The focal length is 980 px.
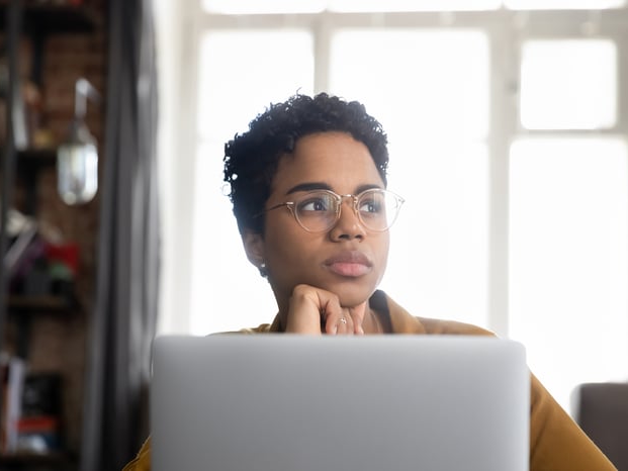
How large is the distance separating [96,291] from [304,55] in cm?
129

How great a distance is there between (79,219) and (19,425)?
837mm

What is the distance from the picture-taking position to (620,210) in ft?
12.7

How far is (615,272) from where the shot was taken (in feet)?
12.6

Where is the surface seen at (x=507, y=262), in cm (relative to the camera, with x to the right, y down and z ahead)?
(77, 11, 389)

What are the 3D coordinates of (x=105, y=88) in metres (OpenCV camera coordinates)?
(-0.82, -0.58, 3.85)

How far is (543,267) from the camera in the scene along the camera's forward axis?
3.88 m

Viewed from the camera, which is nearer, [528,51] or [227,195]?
[227,195]

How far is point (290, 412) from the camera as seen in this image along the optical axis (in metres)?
0.80

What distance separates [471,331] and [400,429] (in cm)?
56

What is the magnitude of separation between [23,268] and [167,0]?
4.09 ft

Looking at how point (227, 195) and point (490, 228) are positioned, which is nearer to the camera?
point (227, 195)

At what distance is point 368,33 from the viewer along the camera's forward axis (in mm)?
4021

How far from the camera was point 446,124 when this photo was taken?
3.94 metres

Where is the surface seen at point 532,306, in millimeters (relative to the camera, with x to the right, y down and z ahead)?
(867, 283, 3870)

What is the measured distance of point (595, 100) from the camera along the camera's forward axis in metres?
3.93

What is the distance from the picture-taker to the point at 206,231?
4.03 m

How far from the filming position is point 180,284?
4.05 metres

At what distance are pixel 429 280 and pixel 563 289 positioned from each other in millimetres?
537

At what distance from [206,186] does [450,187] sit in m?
1.00

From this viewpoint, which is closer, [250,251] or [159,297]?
[250,251]
